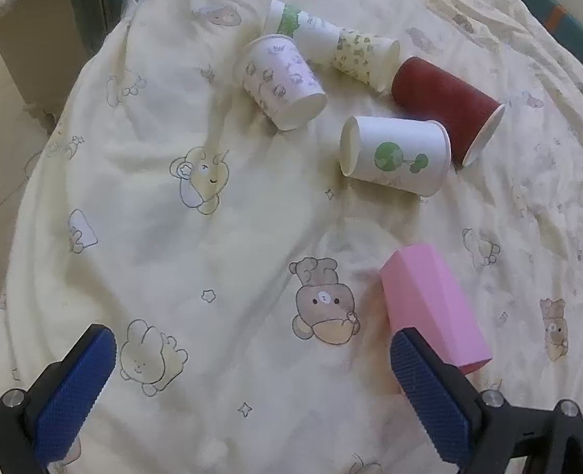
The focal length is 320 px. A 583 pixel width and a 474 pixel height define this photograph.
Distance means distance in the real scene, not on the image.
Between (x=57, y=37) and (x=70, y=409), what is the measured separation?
771 mm

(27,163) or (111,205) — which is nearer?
(111,205)

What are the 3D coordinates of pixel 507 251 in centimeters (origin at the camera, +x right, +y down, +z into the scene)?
(23.3, 1.6, 29.3)

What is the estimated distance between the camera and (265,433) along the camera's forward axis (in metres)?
0.167

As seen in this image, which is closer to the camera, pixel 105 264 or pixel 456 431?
pixel 456 431

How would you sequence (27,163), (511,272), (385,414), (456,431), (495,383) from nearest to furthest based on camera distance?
(456,431), (385,414), (495,383), (511,272), (27,163)

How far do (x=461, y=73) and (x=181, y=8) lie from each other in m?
0.408

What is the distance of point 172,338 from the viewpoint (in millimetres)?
185

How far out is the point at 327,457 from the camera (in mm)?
164

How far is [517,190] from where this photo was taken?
1.094 ft

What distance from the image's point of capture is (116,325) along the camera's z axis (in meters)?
0.165

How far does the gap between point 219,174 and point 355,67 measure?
0.667 feet

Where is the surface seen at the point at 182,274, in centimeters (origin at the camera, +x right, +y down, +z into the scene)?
(-7.4, 2.6, 21.3)

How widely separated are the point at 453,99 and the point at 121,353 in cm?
36.1

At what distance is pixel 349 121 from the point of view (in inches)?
10.21

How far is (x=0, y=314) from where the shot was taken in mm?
164

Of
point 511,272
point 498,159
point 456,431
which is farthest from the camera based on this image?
point 498,159

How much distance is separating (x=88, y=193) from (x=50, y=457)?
0.175m

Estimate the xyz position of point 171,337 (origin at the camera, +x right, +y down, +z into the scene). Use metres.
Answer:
(-0.074, 0.063, 0.186)

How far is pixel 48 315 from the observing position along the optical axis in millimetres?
159

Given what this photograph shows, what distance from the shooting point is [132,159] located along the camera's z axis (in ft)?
0.720

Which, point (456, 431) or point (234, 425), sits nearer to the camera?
point (456, 431)

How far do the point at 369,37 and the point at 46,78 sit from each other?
2.580 feet
